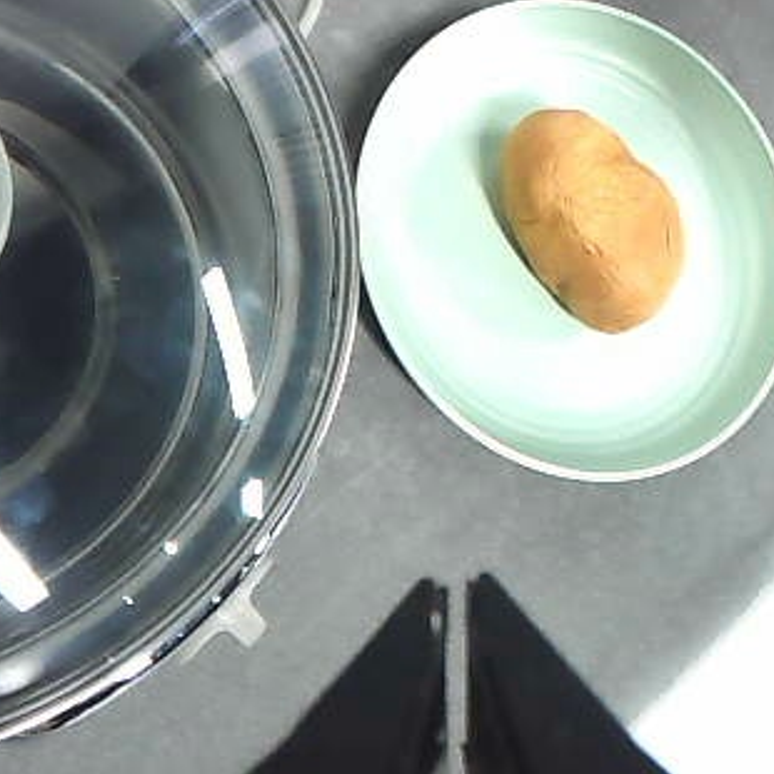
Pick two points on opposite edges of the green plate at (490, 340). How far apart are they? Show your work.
Actual size ≈ 20.4 cm
Opposite edges: (579, 1), (579, 480)
Size in the image = 480 - 1 = 479 px
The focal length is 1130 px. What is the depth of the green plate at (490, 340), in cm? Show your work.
Depth = focal length · actual size / size in the image = 1130 · 20.4 / 479 = 48.1 cm
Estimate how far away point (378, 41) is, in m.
0.476
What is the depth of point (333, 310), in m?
0.304
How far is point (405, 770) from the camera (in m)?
0.085
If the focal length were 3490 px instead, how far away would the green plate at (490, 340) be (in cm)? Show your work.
Depth = focal length · actual size / size in the image = 3490 · 20.4 / 479 = 148.6 cm
